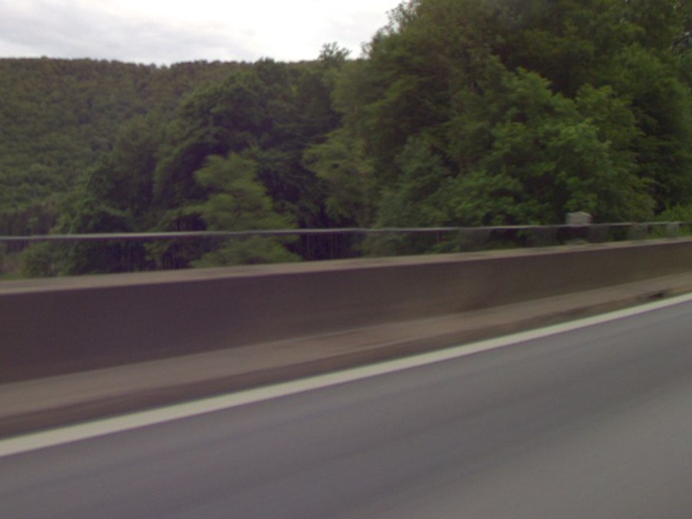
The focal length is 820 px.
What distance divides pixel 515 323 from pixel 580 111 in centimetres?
4812

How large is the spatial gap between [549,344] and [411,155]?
53095 millimetres

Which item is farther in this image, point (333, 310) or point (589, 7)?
point (589, 7)

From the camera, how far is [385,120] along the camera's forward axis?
69.4 metres

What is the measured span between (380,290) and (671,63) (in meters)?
81.8

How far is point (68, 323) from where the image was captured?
21.1 feet

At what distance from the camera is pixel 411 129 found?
76155mm

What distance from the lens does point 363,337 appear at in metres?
9.21

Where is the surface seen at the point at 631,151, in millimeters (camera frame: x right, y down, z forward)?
(18544, -7149, 60544)

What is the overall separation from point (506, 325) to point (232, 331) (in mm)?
4447

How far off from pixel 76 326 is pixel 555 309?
7.96m

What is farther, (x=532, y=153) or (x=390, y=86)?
(x=390, y=86)

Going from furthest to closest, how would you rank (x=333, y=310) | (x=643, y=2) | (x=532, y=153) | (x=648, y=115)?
1. (x=643, y=2)
2. (x=648, y=115)
3. (x=532, y=153)
4. (x=333, y=310)

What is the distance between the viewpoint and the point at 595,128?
53.5 meters

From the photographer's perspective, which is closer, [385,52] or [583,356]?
[583,356]

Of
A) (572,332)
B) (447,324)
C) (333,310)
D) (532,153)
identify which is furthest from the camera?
(532,153)

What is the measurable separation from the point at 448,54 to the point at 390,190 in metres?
13.4

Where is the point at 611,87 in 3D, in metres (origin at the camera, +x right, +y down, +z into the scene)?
(16.96, -11.10, 59.01)

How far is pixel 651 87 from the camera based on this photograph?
71.0 m

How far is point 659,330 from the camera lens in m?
11.8

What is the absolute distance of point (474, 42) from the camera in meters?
64.0

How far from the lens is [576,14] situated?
66.1 metres

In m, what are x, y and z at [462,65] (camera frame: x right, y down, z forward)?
(8.93, -15.00, 68.48)
